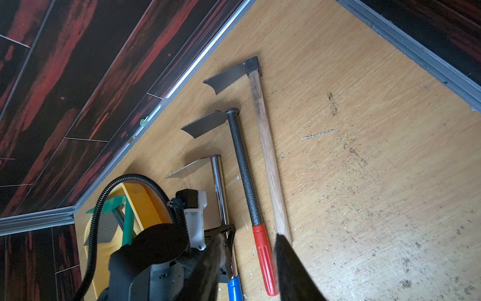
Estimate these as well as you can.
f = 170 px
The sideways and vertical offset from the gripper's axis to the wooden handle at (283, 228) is 0.071 metres to the right and 0.172 metres down.
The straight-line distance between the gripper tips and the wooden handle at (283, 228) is 0.242 metres.
